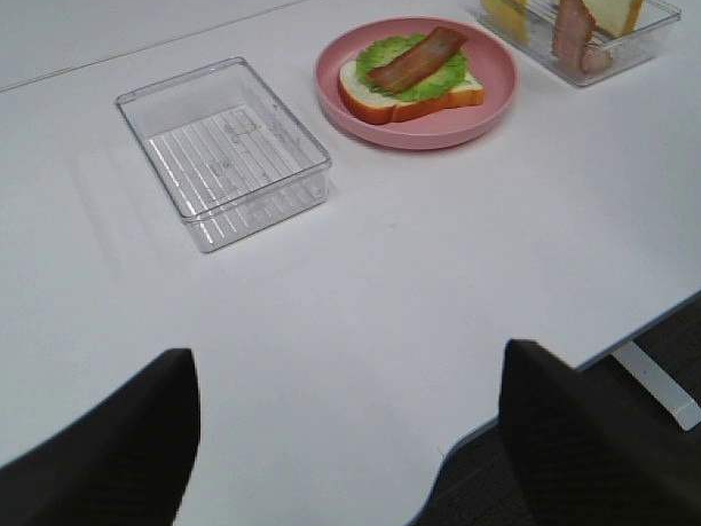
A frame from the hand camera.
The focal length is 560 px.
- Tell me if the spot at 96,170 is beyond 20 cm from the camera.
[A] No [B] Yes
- B
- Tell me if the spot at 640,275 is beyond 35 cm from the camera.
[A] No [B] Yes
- B
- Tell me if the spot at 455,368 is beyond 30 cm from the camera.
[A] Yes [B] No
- A
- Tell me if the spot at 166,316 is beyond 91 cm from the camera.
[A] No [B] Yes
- A
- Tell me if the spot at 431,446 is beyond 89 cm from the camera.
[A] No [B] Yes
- A
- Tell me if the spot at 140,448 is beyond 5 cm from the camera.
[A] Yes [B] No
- A
